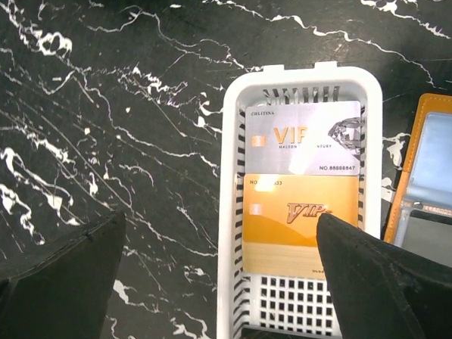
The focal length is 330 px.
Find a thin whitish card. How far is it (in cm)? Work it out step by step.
Location: (302, 136)
Endpoints: (303, 104), (303, 174)
Span in the image = 174 - 104 = 70 px
Physical span ≈ 5.3 cm
Distance from the camera = focal length × physical span / span in the image = 330 × 5.3 / 70 = 25.0 cm
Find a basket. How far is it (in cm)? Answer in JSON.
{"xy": [280, 303], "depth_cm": 26.9}
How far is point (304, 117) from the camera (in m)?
0.247
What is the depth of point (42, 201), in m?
0.335
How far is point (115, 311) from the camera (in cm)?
31.3
